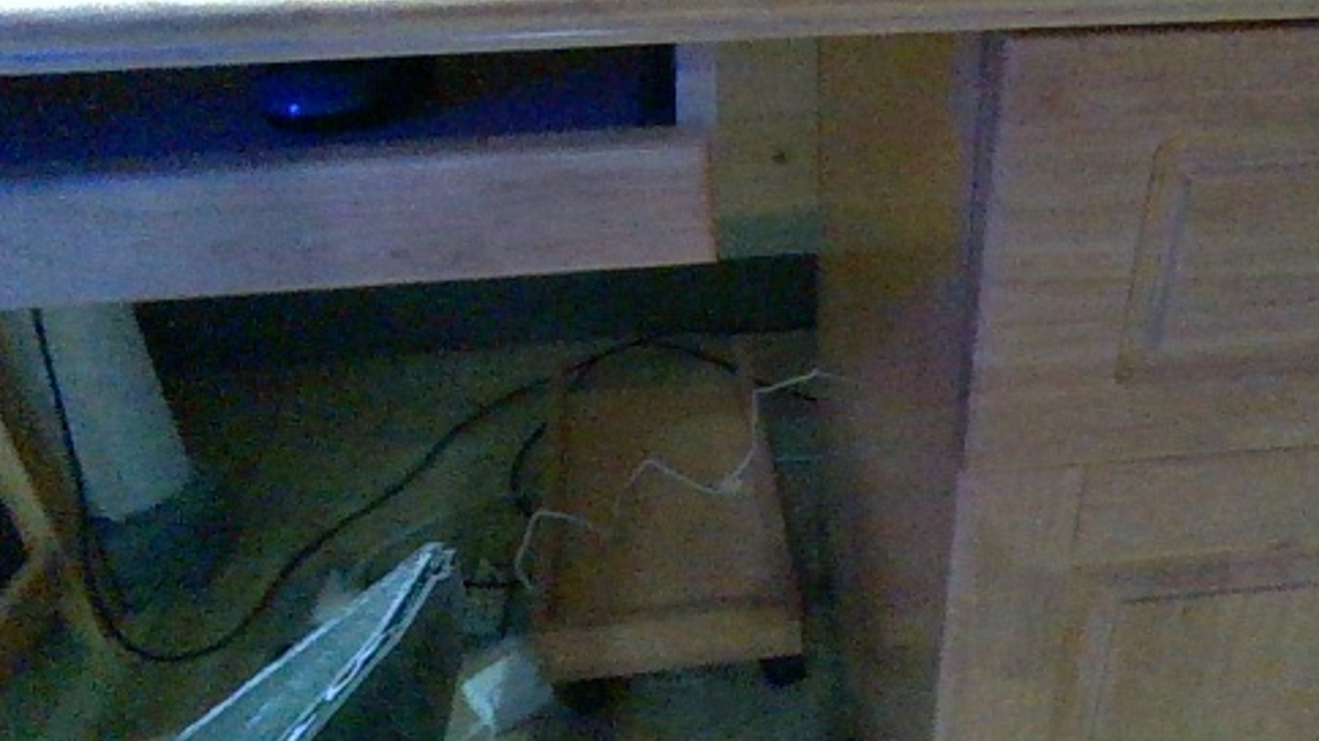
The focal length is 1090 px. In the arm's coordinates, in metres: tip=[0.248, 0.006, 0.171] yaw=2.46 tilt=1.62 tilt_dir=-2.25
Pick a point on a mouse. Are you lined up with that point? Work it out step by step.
Mouse: pixel (333, 96)
Where the gripper would land if lowered straight down: (892, 654)
Gap right in the picture ≈ -0.172 m
Gap up in the picture ≈ 0.288 m
Picture right, in the arm's axes = (cos(yaw), sin(yaw)) = (cos(2.46), sin(2.46)) = (-0.777, 0.630)
Picture up, in the arm's axes = (-sin(yaw), cos(yaw)) = (-0.630, -0.777)
Move = gap right × picture right + gap up × picture up = -0.172 × (-0.777, 0.630) + 0.288 × (-0.630, -0.777) = (-0.048, -0.332) m
Target = tip + move = (0.248, 0.006) + (-0.048, -0.332) = (0.200, -0.326) m
Length of the move = √((-0.048)² + (-0.332)²) = 0.335 m
Lined up (within 0.02 m)? 0.335 ≥ 0.02, so no
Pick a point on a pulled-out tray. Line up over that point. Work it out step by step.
Pulled-out tray: pixel (347, 211)
Where the gripper would land if lowered straight down: (892, 654)
Gap right in the picture ≈ -0.169 m
Gap up in the picture ≈ 0.272 m
Picture right, in the arm's axes = (cos(yaw), sin(yaw)) = (cos(2.46), sin(2.46)) = (-0.777, 0.630)
Picture up, in the arm's axes = (-sin(yaw), cos(yaw)) = (-0.630, -0.777)
Move = gap right × picture right + gap up × picture up = -0.169 × (-0.777, 0.630) + 0.272 × (-0.630, -0.777) = (-0.040, -0.318) m
Target = tip + move = (0.248, 0.006) + (-0.040, -0.318) = (0.208, -0.312) m
Length of the move = √((-0.040)² + (-0.318)²) = 0.321 m
Already lined up (within 0.02 m)? 0.321 ≥ 0.02, so no
